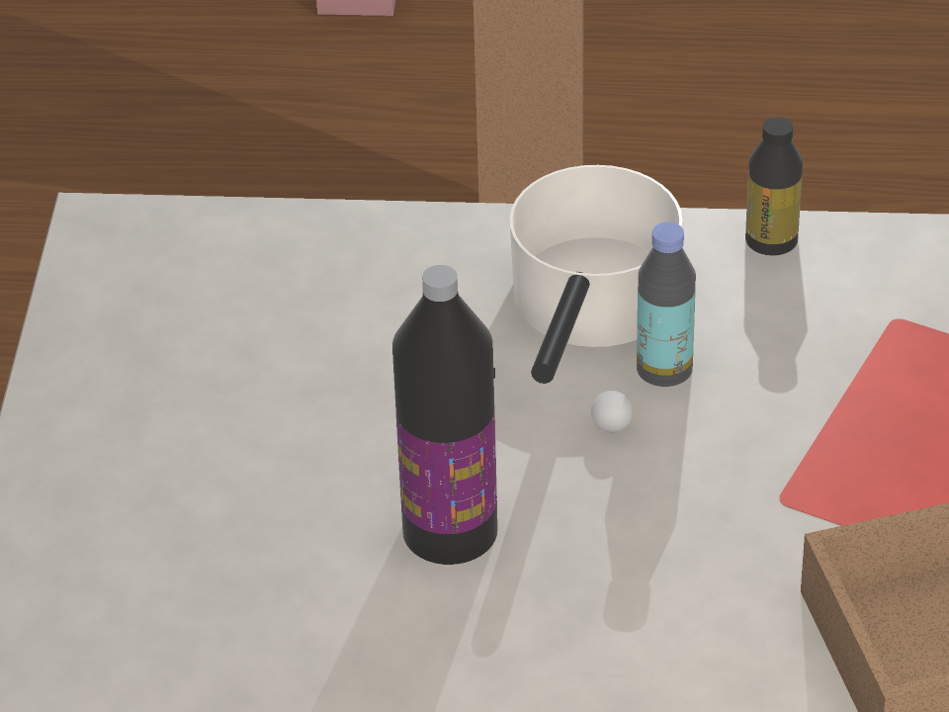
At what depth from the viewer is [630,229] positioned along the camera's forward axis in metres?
3.075

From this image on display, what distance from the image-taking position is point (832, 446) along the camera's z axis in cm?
286.5

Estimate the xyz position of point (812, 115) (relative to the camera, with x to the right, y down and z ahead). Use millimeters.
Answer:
(500, -356, 4472)

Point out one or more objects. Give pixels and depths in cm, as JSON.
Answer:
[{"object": "bottle", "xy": [446, 425], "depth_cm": 264.5}]

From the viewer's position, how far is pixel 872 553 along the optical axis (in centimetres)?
270.1

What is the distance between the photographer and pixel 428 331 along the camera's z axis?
259.9cm

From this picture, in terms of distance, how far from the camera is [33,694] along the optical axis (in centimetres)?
266.0

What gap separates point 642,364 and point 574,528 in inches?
8.44

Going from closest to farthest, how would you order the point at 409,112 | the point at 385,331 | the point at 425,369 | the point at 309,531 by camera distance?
the point at 425,369 < the point at 309,531 < the point at 385,331 < the point at 409,112

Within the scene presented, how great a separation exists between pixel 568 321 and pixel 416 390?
0.267m

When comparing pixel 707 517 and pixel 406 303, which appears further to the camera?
pixel 406 303

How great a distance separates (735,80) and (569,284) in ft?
5.578

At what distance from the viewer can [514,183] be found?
418.0 cm

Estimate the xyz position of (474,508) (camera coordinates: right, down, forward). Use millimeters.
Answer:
(0, 138, 2725)

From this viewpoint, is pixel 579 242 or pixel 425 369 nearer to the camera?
pixel 425 369

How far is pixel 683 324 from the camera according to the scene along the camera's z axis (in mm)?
2885

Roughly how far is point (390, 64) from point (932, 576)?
2034mm

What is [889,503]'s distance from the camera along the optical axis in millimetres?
2807
